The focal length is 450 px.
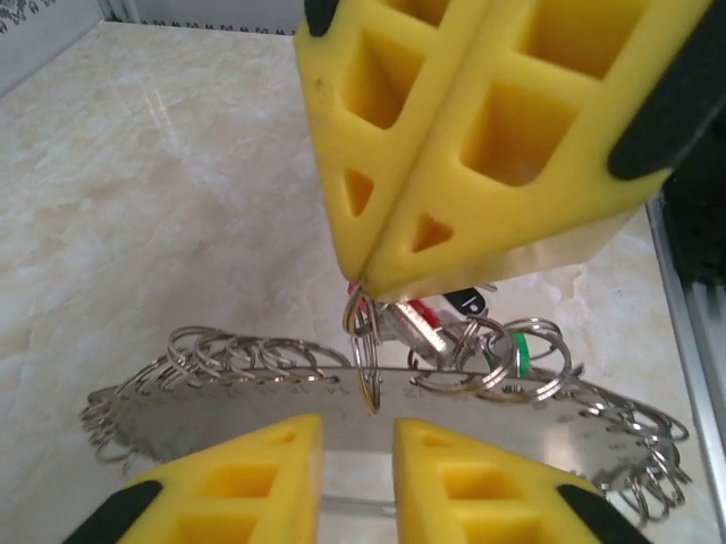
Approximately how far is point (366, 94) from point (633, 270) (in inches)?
13.72

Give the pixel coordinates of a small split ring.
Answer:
(365, 346)

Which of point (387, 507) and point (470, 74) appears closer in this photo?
point (470, 74)

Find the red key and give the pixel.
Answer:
(423, 309)

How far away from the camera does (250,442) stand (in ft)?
0.254

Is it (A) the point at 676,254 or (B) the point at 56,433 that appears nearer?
(B) the point at 56,433

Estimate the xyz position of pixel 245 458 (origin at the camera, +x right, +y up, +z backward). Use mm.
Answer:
(-18, -30, -72)

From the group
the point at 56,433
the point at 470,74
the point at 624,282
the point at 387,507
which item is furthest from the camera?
the point at 624,282

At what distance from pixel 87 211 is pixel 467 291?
13.38 inches

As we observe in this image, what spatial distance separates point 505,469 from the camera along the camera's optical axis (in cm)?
7.0

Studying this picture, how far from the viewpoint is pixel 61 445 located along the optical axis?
10.67 inches

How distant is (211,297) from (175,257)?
0.056m

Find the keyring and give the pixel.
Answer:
(227, 414)

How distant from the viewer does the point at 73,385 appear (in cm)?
29.5

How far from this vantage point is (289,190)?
40.9 cm

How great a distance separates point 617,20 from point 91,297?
1.235 ft

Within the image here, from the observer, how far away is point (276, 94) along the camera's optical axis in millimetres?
514

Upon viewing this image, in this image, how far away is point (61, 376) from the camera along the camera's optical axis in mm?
300

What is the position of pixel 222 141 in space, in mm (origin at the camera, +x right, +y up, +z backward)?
(-137, 139, -461)

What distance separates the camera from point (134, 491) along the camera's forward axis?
0.205ft

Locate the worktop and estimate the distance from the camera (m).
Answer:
[136,170], 0.435 m
